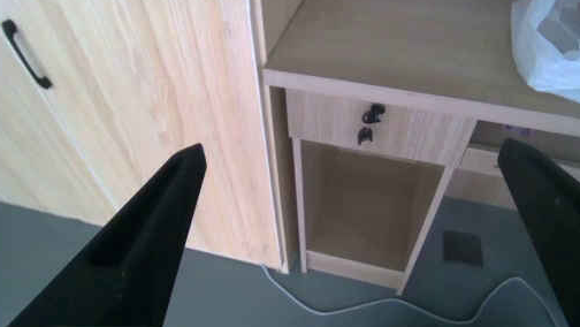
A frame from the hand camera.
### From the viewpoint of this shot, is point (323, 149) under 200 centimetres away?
yes

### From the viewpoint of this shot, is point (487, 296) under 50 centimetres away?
no

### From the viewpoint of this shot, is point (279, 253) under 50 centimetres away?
no

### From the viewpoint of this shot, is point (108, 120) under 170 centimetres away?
yes

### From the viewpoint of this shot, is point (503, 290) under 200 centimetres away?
yes

